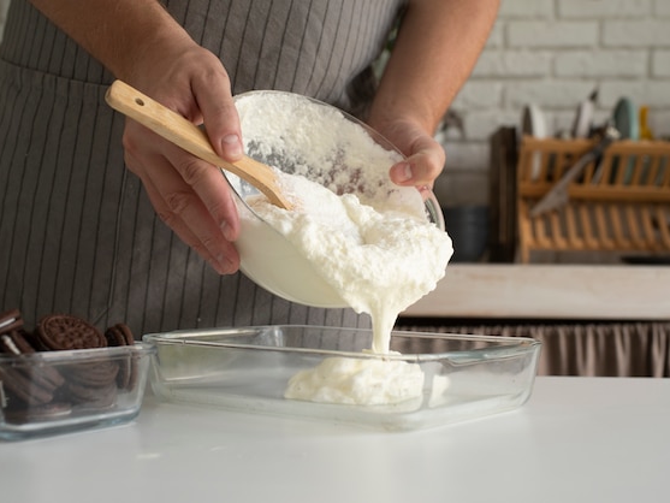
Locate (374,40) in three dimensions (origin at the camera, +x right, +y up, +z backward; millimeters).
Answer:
(39, 209, -924)

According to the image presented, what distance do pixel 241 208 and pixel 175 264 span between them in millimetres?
270

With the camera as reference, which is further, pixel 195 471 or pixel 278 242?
pixel 278 242

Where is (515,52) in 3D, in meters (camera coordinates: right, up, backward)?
(0.38, 0.42, -1.95)

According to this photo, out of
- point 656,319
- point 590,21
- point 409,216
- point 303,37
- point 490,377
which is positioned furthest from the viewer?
point 590,21

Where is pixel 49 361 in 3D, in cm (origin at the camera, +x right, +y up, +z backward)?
(-15, -6, -48)

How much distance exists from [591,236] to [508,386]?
127 centimetres

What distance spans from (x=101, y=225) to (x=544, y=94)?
1305 millimetres

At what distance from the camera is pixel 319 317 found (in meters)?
0.87

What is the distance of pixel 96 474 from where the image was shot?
1.42 ft

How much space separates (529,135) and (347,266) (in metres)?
1.21

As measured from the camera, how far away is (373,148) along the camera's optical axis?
28.3 inches

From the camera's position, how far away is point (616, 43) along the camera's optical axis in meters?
1.94

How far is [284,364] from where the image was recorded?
0.56 meters

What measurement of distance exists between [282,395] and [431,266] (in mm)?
142

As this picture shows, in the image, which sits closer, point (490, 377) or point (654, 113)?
point (490, 377)

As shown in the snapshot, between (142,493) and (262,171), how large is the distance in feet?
0.89

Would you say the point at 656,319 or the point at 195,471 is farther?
the point at 656,319

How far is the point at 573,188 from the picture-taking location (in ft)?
5.74

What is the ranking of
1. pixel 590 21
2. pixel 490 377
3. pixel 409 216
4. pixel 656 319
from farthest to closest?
1. pixel 590 21
2. pixel 656 319
3. pixel 409 216
4. pixel 490 377

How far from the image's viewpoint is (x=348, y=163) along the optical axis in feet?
2.35

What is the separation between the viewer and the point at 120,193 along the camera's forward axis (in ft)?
2.80

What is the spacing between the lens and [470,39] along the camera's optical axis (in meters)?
0.94
